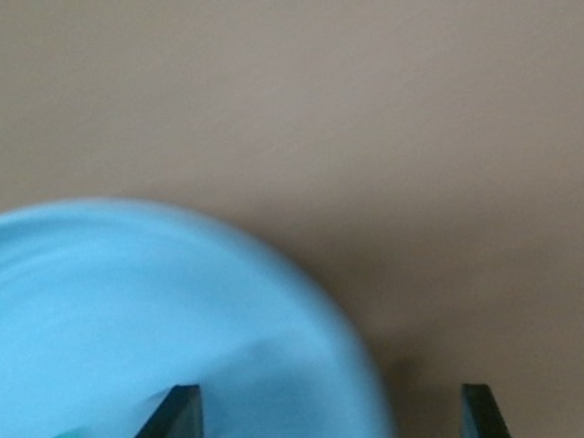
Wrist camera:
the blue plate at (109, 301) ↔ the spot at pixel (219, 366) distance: 5 cm
